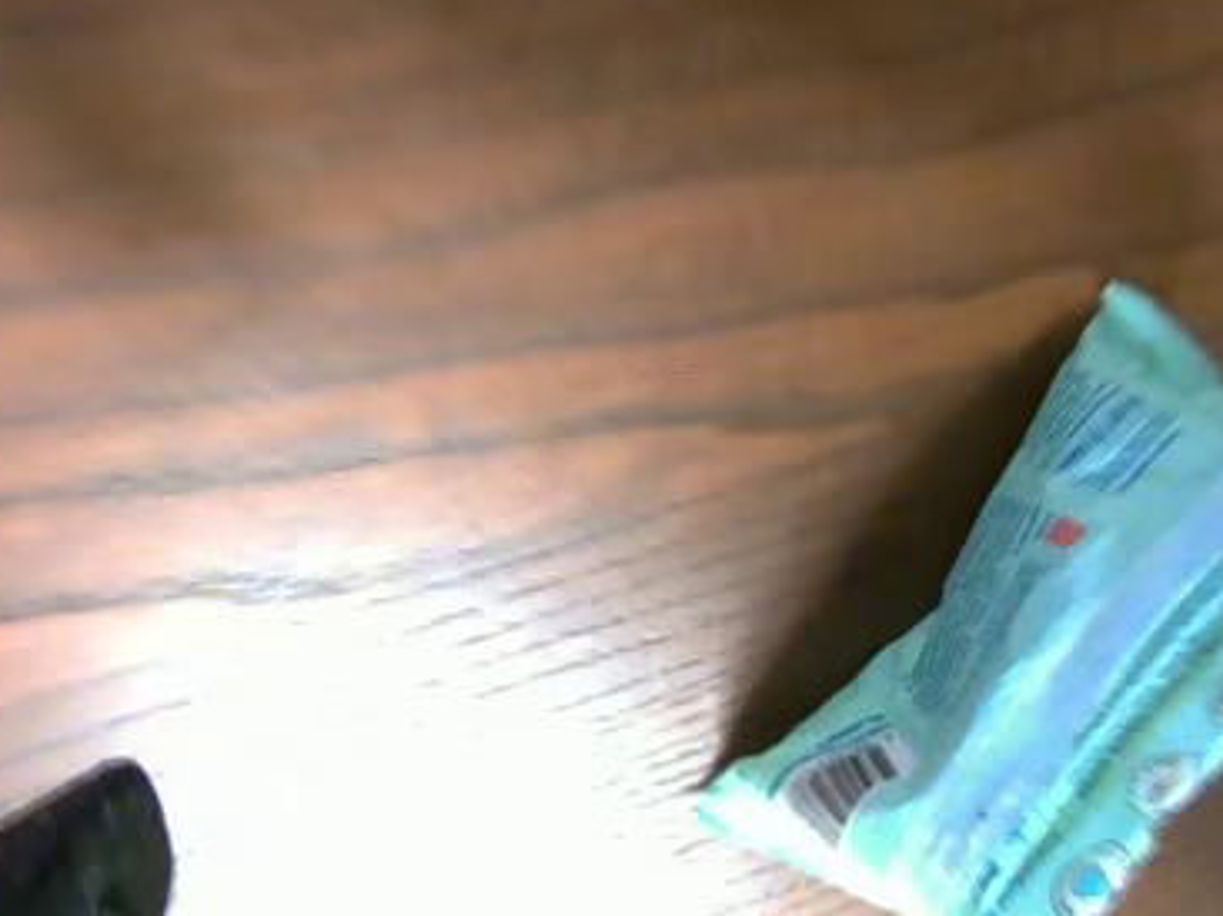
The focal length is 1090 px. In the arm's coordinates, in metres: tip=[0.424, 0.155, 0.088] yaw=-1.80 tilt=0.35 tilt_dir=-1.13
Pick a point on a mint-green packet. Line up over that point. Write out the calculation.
Mint-green packet: pixel (1184, 573)
Where the gripper would land: (534, 532)
Gap right in the picture ≈ 0.088 m
Gap up in the picture ≈ 0.003 m
Picture right, in the arm's axes = (cos(yaw), sin(yaw)) = (cos(-1.80), sin(-1.80)) = (-0.227, -0.974)
Picture up, in the arm's axes = (-sin(yaw), cos(yaw)) = (0.974, -0.227)
Move = gap right × picture right + gap up × picture up = 0.088 × (-0.227, -0.974) + 0.003 × (0.974, -0.227) = (-0.017, -0.086) m
Target = tip + move = (0.424, 0.155) + (-0.017, -0.086) = (0.407, 0.069) m
Length of the move = √((-0.017)² + (-0.086)²) = 0.088 m
Lined up before moving (within 0.02 m)? 0.088 ≥ 0.02, so no
